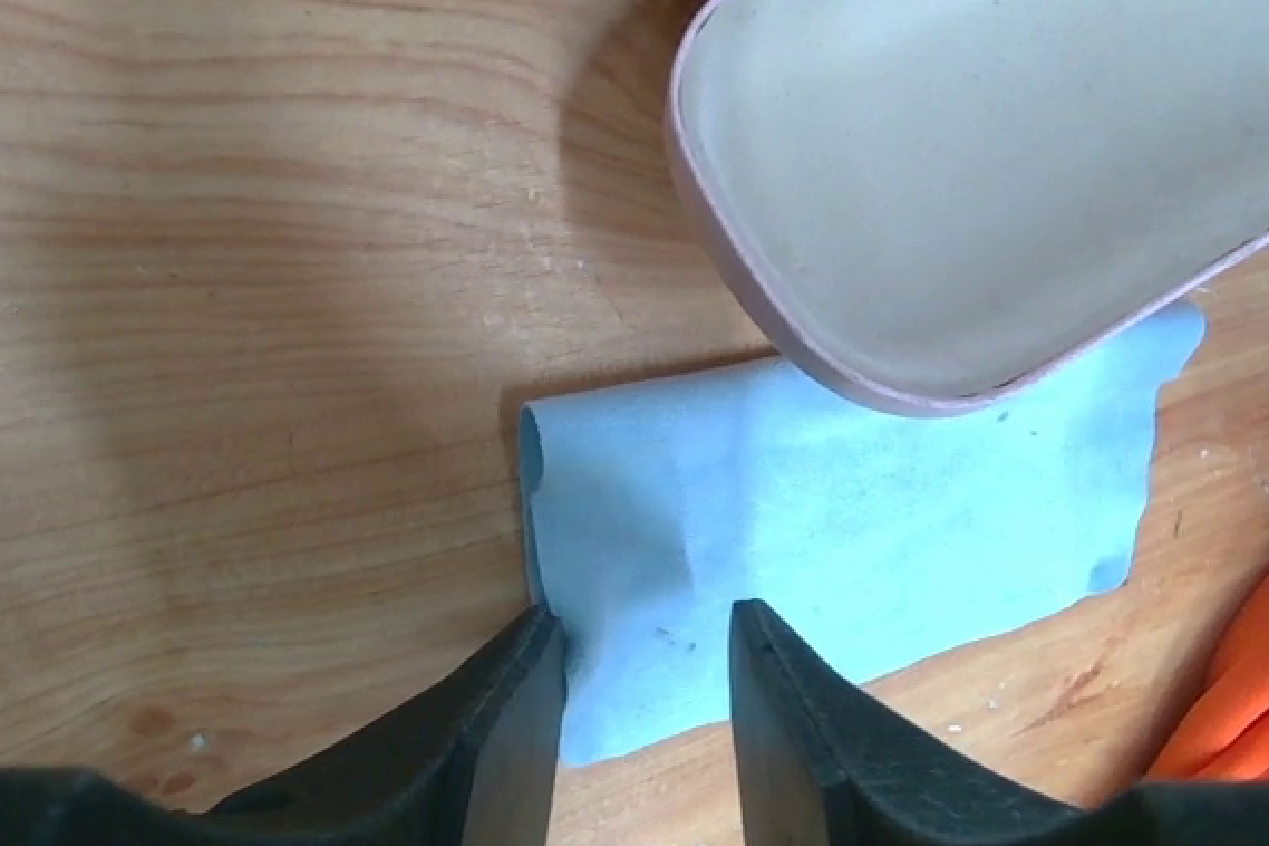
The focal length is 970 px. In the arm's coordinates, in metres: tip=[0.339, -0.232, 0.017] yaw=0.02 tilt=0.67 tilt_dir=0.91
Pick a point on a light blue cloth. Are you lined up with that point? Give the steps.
Light blue cloth: at (723, 487)
Where the gripper would land if it went straight down: (620, 592)
Error right in the image ~ 0.017 m
Error up in the image ~ 0.016 m
Image right, in the arm's axes = (cos(yaw), sin(yaw)) = (cos(0.02), sin(0.02)) = (1.000, 0.020)
Image up, in the arm's axes = (-sin(yaw), cos(yaw)) = (-0.020, 1.000)
Move = error right * image right + error up * image up = 0.017 * (1.000, 0.020) + 0.016 * (-0.020, 1.000) = (0.017, 0.016) m
Goal = tip + move = (0.339, -0.232) + (0.017, 0.016) = (0.356, -0.216) m
Length of the move = sqrt(0.017**2 + 0.016**2) = 0.023 m
Lined up (within 0.02 m)? 0.023 >= 0.02, so no
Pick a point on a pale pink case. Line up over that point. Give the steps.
Pale pink case: at (1006, 130)
Where the gripper would land if it went straight down: (620, 592)
Error right in the image ~ 0.052 m
Error up in the image ~ 0.070 m
Image right, in the arm's axes = (cos(yaw), sin(yaw)) = (cos(0.02), sin(0.02)) = (1.000, 0.020)
Image up, in the arm's axes = (-sin(yaw), cos(yaw)) = (-0.020, 1.000)
Move = error right * image right + error up * image up = 0.052 * (1.000, 0.020) + 0.070 * (-0.020, 1.000) = (0.051, 0.071) m
Goal = tip + move = (0.339, -0.232) + (0.051, 0.071) = (0.390, -0.161) m
Length of the move = sqrt(0.051**2 + 0.071**2) = 0.087 m
Lined up before the move (within 0.02 m)? 0.087 >= 0.02, so no
